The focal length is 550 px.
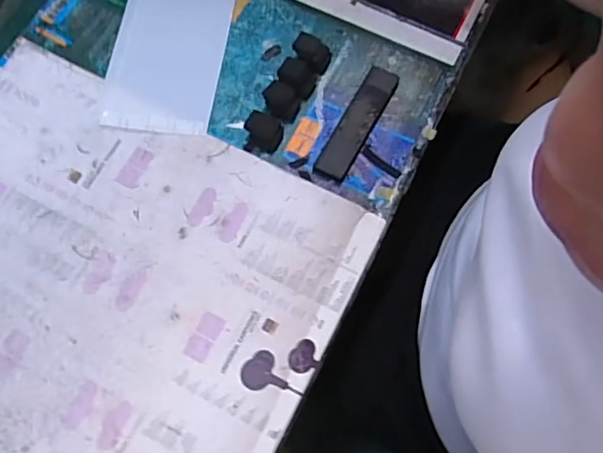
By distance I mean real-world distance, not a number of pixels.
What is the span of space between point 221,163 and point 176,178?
0.041 metres

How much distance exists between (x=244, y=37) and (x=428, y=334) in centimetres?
32.9

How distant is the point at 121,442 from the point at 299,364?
0.467 feet

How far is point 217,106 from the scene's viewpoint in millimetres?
495

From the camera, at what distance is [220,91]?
0.501 metres

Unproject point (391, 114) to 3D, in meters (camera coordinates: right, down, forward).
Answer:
(0.081, -0.100, 0.495)

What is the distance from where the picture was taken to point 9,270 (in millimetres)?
444

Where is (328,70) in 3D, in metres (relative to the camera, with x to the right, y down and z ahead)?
(0.025, -0.145, 0.511)

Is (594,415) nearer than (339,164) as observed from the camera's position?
Yes

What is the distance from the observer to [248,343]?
0.426 meters

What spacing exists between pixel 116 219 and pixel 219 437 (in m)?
0.194

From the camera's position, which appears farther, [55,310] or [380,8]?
[380,8]

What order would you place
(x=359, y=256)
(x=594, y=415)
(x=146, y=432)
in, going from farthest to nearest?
(x=359, y=256)
(x=146, y=432)
(x=594, y=415)

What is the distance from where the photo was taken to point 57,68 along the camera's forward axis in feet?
1.650

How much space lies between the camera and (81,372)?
41.9 centimetres

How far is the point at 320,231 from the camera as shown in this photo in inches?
17.91

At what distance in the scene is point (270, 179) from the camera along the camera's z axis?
0.469 meters

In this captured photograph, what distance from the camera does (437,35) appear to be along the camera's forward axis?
0.530m

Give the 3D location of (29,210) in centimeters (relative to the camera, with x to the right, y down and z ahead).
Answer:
(-22.9, -1.4, 46.0)

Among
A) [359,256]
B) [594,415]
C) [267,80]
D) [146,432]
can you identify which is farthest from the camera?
[267,80]

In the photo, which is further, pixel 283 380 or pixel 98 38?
pixel 98 38

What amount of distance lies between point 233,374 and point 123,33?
0.335m

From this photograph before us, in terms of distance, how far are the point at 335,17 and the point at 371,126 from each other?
0.127 m
